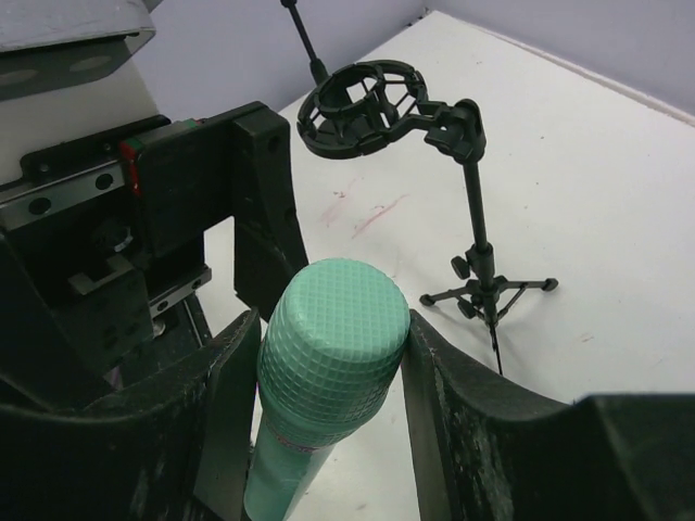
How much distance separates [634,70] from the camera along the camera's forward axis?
0.609m

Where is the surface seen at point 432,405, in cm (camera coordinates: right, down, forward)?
(1.6, 2.8, 8.4)

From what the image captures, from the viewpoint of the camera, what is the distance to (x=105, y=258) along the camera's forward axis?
153 millimetres

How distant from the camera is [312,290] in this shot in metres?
0.120

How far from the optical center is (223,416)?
91 mm

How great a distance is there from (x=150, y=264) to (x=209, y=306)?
0.497 metres

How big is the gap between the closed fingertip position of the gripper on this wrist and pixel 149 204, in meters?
0.076

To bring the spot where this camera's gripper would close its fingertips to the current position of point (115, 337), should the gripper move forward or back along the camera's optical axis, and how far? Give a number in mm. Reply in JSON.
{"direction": "forward", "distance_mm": 19}

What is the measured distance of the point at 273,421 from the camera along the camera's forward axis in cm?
13.4

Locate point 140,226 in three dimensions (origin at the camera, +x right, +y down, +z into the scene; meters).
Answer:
(-0.076, -0.013, 0.154)

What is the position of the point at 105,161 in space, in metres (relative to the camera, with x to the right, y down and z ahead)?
(-0.079, -0.033, 0.136)

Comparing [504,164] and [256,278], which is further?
[504,164]

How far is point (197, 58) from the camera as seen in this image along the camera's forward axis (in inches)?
31.09

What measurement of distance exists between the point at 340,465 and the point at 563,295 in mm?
320

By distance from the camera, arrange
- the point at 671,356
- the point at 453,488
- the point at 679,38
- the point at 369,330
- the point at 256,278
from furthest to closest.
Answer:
the point at 679,38, the point at 671,356, the point at 256,278, the point at 369,330, the point at 453,488

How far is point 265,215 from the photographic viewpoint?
6.81 inches

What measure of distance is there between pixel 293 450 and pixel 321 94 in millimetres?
242

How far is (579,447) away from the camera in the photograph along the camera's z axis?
38 mm

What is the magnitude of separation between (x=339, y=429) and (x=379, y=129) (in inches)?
8.17

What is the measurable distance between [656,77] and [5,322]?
75.7 centimetres

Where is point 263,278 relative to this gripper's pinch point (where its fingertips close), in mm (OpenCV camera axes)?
(-35, -12, 50)

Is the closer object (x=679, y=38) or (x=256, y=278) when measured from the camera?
(x=256, y=278)

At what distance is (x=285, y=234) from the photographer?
181 millimetres

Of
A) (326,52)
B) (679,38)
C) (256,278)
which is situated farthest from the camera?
(326,52)

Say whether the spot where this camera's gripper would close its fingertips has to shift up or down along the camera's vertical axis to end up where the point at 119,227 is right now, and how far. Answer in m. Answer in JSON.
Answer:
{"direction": "up", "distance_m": 0.032}

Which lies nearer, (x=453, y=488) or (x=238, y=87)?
(x=453, y=488)

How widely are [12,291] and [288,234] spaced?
0.097 meters
